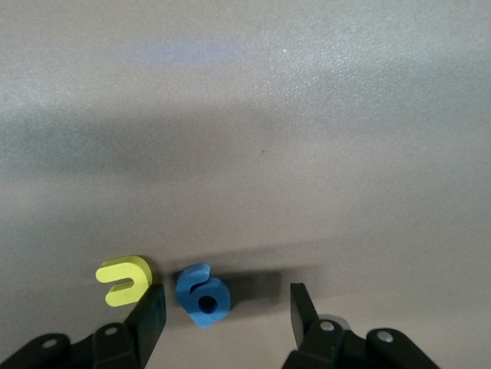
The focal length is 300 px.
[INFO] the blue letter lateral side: left
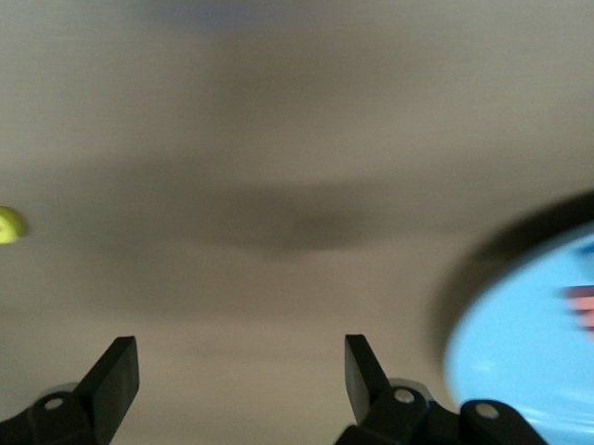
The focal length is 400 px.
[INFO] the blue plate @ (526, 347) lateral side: right
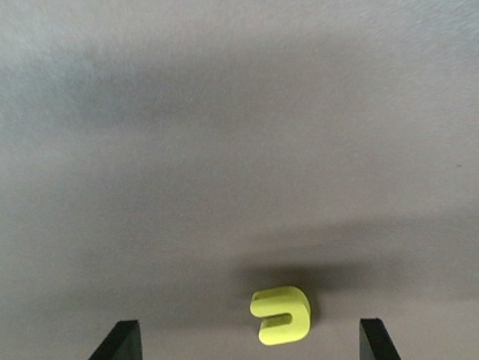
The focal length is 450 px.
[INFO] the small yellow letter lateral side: right
